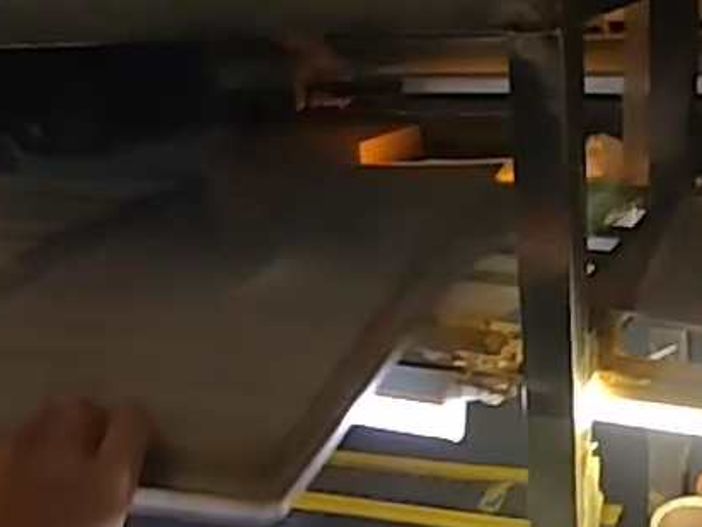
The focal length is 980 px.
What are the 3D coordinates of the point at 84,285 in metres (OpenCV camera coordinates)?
(-0.202, 0.019, 0.783)

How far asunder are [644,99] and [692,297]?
0.773 ft

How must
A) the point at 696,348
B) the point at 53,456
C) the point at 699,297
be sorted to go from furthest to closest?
the point at 696,348 > the point at 699,297 > the point at 53,456

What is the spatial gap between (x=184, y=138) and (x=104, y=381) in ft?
3.634

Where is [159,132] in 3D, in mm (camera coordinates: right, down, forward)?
(-316, -216, 1725)

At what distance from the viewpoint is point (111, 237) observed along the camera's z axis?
2.704ft

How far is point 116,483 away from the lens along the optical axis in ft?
1.340

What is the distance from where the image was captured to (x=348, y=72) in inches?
78.38

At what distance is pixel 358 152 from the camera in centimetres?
255.1

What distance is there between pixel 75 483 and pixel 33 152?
1254 millimetres

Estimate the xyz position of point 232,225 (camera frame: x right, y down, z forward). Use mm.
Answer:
(-226, -69, 1969)

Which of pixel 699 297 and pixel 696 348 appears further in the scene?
pixel 696 348

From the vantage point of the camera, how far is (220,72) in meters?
1.789

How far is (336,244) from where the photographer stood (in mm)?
2650

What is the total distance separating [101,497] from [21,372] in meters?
0.296

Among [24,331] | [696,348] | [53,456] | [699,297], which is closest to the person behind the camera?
[53,456]

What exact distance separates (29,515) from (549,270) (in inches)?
10.53

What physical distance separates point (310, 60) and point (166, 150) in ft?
1.167

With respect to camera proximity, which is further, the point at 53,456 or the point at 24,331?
the point at 24,331

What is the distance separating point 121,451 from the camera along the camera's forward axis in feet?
1.408

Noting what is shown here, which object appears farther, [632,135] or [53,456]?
[632,135]

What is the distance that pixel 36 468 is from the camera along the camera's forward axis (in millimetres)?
400

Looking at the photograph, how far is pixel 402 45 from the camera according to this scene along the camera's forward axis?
6.539 feet
